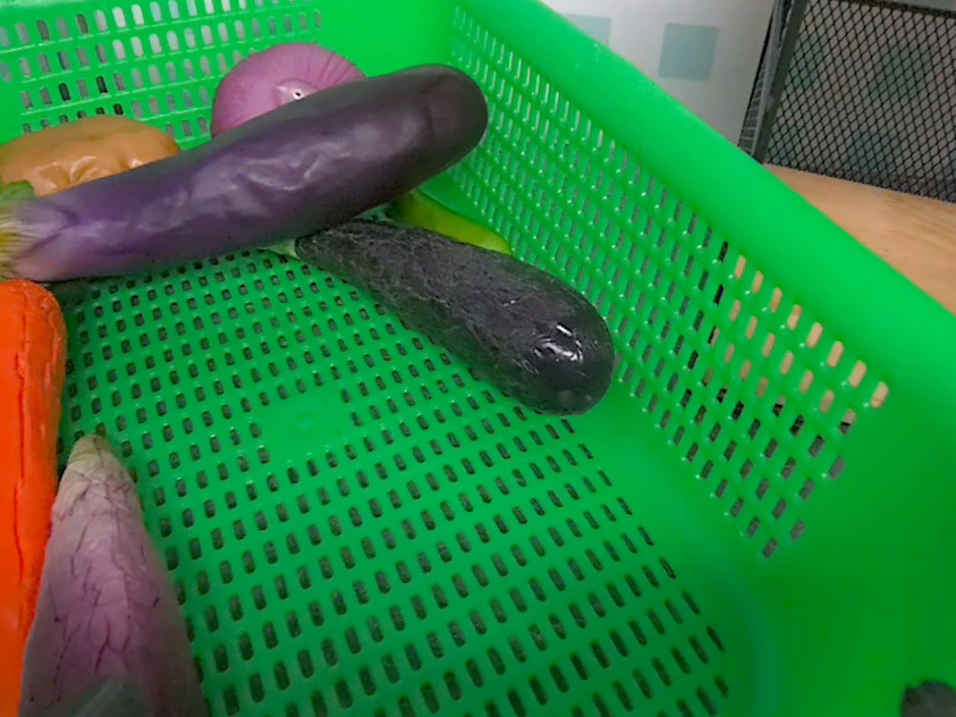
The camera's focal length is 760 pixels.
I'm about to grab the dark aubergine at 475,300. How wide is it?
That'd be about 1.4 in.

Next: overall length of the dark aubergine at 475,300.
Maybe 4.4 in.

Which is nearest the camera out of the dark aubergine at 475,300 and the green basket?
The green basket sits closer.

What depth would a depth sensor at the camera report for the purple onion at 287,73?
I'd say 12.6 in.

